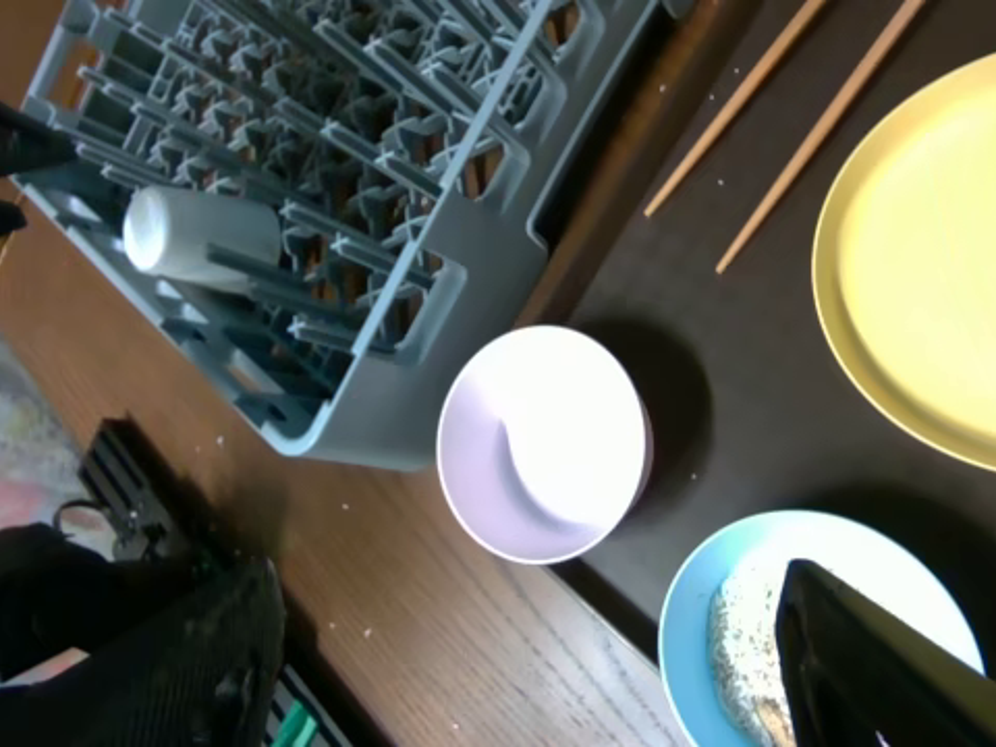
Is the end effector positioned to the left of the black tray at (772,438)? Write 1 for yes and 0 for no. 1
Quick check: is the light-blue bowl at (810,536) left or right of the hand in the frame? right
